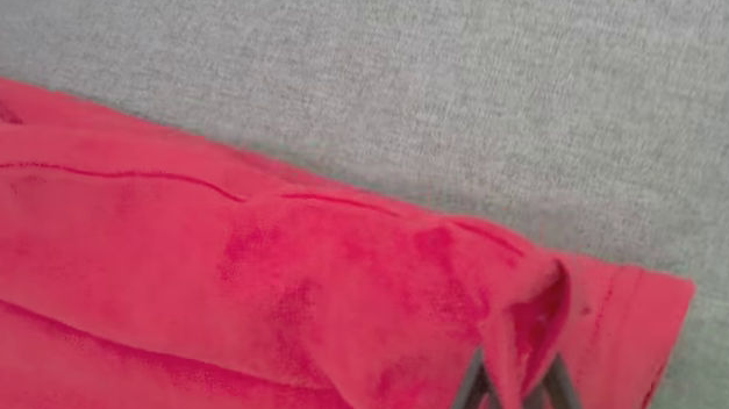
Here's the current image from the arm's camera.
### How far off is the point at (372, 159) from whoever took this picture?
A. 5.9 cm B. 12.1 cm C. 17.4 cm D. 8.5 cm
C. 17.4 cm

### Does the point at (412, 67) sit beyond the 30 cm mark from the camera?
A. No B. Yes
A. No

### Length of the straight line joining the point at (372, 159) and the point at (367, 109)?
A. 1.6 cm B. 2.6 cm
A. 1.6 cm

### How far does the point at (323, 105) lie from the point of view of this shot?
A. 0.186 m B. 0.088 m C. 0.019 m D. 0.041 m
A. 0.186 m

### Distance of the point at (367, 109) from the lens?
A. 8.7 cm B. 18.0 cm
B. 18.0 cm

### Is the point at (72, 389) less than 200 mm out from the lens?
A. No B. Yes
B. Yes

